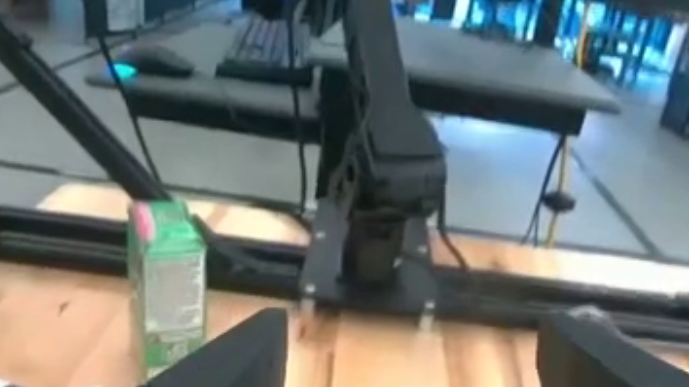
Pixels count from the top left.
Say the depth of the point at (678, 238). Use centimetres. The camera is separated from the point at (678, 238) by 302.0 cm.
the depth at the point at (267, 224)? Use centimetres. The point at (267, 224) has a depth from the camera of 71.2 cm.
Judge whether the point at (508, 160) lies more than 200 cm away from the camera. yes
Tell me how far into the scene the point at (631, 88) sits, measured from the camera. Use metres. The point at (631, 88) has a depth from the camera of 5.258 m.
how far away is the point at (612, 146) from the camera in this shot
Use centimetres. The z-distance from the camera to the point at (612, 146) is 439.1 cm.
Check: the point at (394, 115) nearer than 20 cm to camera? no
